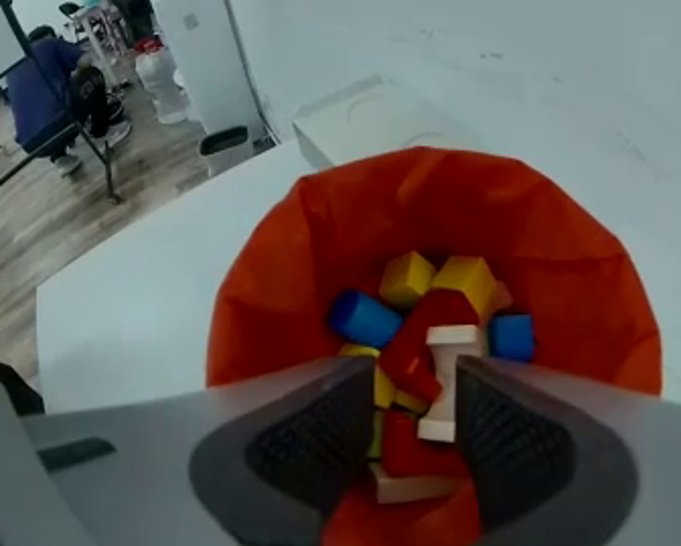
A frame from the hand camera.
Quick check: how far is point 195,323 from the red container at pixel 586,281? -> Approx. 34.3 cm.
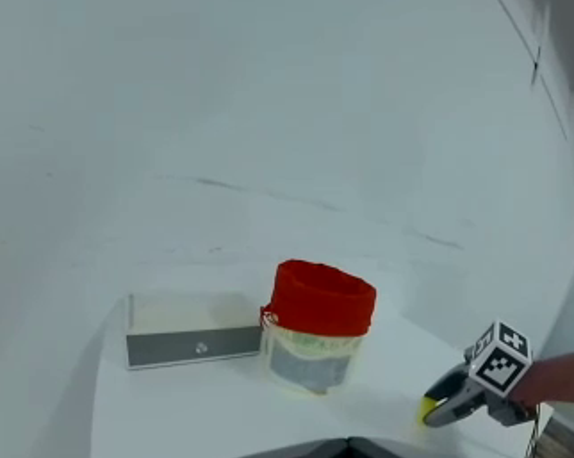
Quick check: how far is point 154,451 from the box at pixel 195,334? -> Approx. 20.1 cm.
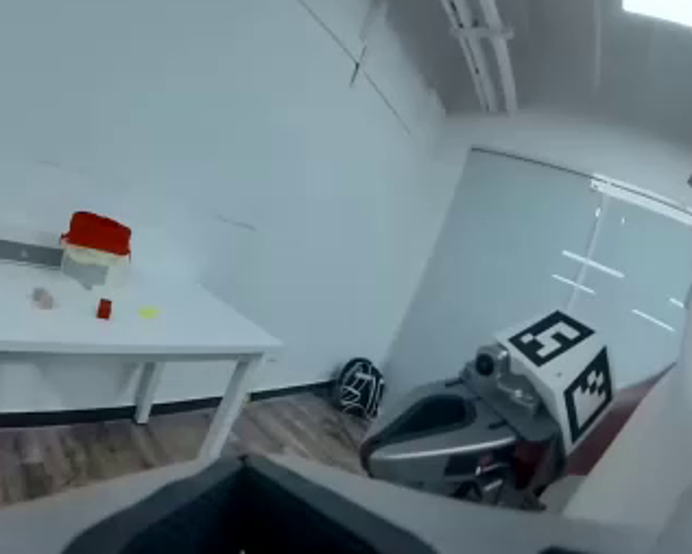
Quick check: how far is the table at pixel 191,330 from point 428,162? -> Approx. 256.3 cm.
